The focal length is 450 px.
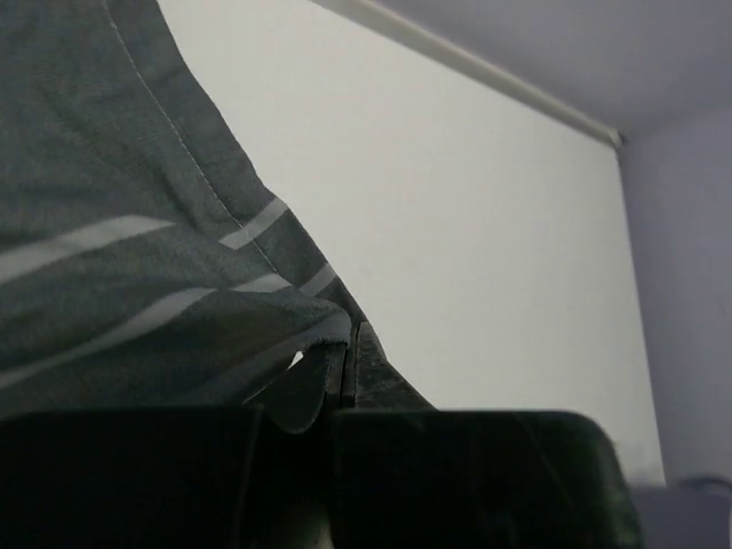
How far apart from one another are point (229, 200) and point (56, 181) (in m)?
0.080

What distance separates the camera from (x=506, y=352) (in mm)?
388

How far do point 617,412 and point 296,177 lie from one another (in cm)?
45.5

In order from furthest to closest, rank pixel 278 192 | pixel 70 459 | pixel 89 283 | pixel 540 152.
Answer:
pixel 540 152 → pixel 278 192 → pixel 89 283 → pixel 70 459

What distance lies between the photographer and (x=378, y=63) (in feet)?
1.191

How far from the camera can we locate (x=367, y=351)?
11.4 centimetres

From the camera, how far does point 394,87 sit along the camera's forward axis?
36.9 centimetres

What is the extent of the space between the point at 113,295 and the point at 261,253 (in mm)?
79

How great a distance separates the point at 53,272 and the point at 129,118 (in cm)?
8.6

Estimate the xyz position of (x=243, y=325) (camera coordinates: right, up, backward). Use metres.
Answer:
(-0.060, -0.021, -0.212)

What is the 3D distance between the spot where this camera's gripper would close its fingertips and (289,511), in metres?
0.093

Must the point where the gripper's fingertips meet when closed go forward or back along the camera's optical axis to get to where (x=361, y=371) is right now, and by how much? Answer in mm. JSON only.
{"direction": "back", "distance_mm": 51}

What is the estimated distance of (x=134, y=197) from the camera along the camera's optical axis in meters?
0.213

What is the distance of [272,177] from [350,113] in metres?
0.094

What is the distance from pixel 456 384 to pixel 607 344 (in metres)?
0.291

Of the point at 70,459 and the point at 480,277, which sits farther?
the point at 480,277

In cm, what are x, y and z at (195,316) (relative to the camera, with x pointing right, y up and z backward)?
(-8.0, -1.6, -20.4)

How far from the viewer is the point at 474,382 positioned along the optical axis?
35.4 cm

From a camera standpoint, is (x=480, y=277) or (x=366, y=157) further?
(x=480, y=277)

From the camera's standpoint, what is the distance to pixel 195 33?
265 mm

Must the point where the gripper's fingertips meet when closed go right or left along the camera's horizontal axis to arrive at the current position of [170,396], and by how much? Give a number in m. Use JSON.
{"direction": "left", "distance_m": 0.081}

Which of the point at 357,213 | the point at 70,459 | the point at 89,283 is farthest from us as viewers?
the point at 357,213

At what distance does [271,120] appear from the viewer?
0.933ft

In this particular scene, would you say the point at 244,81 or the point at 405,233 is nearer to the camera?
the point at 244,81

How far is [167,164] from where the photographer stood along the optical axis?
22.5 centimetres

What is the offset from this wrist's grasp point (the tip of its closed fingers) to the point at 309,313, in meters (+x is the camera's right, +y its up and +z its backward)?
(-0.024, 0.000, -0.075)

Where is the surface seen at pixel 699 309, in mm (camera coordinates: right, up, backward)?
(446, -38, -598)
